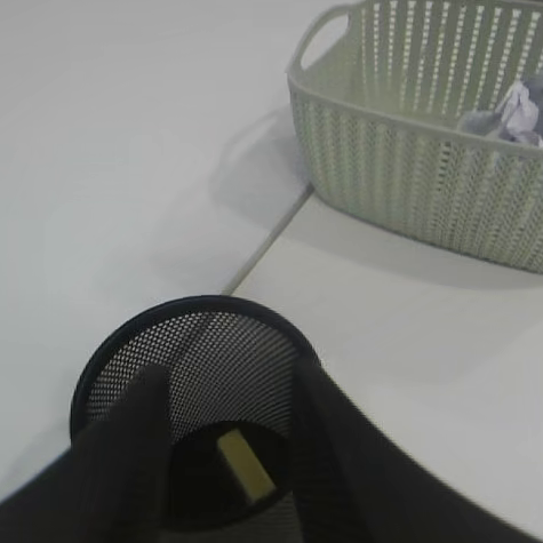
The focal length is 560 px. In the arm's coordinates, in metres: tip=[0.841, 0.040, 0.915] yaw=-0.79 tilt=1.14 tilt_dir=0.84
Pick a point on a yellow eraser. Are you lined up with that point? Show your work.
Yellow eraser: at (250, 474)
Where the gripper would land if lowered vertically: (249, 500)
Offset right in the picture ≈ -0.004 m
Offset up in the picture ≈ 0.040 m
Picture right, in the arm's axes = (cos(yaw), sin(yaw)) = (cos(-0.79), sin(-0.79)) = (0.704, -0.710)
Picture up, in the arm's axes = (-sin(yaw), cos(yaw)) = (0.710, 0.704)
Move = offset right * picture right + offset up * picture up = -0.004 * (0.704, -0.710) + 0.040 * (0.710, 0.704) = (0.026, 0.031) m
New position = tip + move = (0.841, 0.040) + (0.026, 0.031) = (0.867, 0.071) m
Length of the move = sqrt(0.026^2 + 0.031^2) = 0.040 m
Lined up (within 0.02 m)? 0.040 >= 0.02, so no
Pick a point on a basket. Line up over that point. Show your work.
Basket: at (462, 212)
Where the gripper would land if lowered vertically: (249, 500)
Offset right in the picture ≈ 0.117 m
Offset up in the picture ≈ 0.174 m
Picture right, in the arm's axes = (cos(yaw), sin(yaw)) = (cos(-0.79), sin(-0.79)) = (0.704, -0.710)
Picture up, in the arm's axes = (-sin(yaw), cos(yaw)) = (0.710, 0.704)
Move = offset right * picture right + offset up * picture up = 0.117 * (0.704, -0.710) + 0.174 * (0.710, 0.704) = (0.206, 0.039) m
New position = tip + move = (0.841, 0.040) + (0.206, 0.039) = (1.047, 0.079) m
Length of the move = sqrt(0.206^2 + 0.039^2) = 0.210 m
Lined up to begin with (within 0.02 m)? 0.210 >= 0.02, so no
